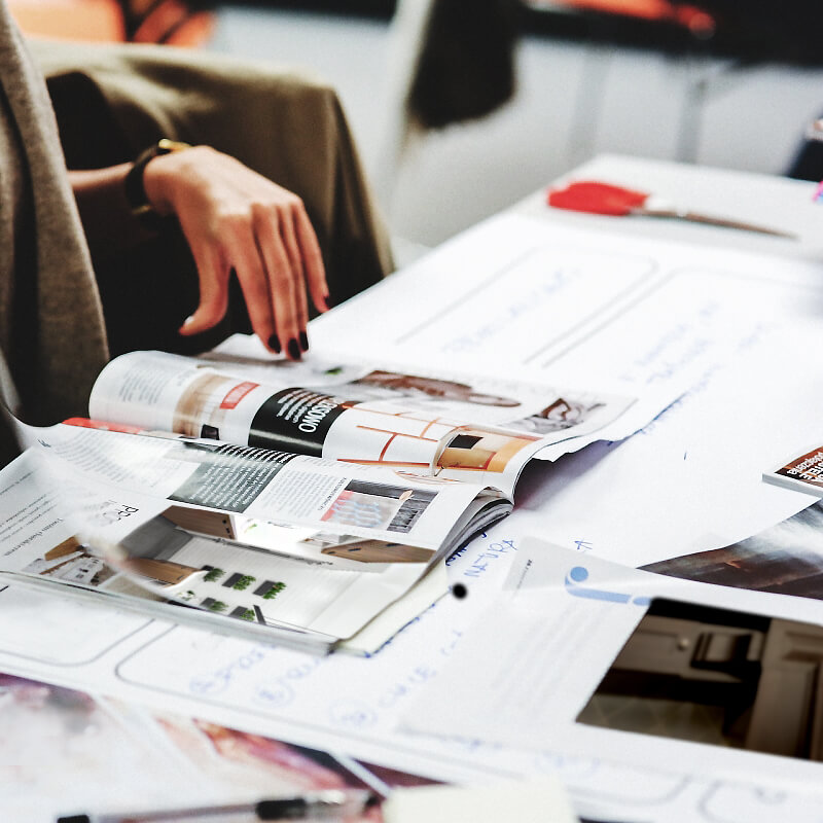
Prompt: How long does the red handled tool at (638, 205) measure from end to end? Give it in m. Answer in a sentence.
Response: Measured along its longest side, the red handled tool at (638, 205) is about 0.20 m.

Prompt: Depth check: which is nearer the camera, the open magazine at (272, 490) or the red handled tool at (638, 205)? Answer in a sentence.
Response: Of the red handled tool at (638, 205) and the open magazine at (272, 490), the one nearer the lens is the open magazine.

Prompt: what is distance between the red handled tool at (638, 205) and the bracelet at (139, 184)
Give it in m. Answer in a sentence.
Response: A string stretched from the red handled tool at (638, 205) to the bracelet at (139, 184) would measure 0.39 m.

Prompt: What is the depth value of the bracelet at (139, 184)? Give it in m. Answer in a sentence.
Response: By my estimate, the bracelet at (139, 184) is 1.33 m from the camera.

